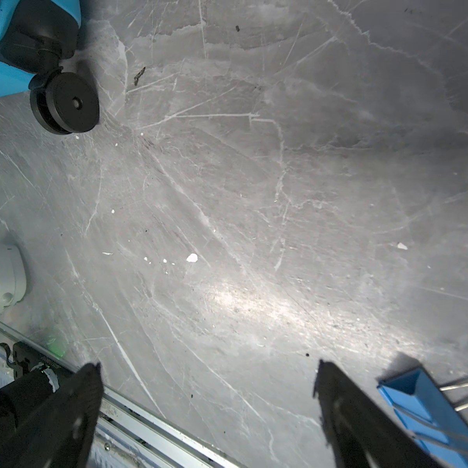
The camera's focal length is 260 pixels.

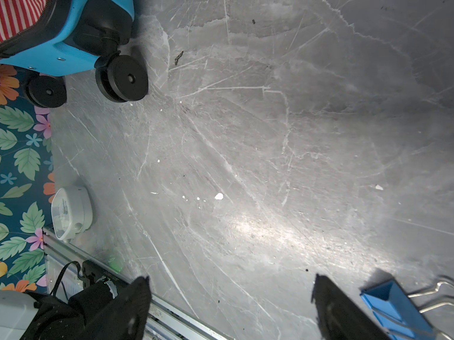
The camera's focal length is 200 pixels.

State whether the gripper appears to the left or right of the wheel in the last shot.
Right
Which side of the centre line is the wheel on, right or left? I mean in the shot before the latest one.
Left
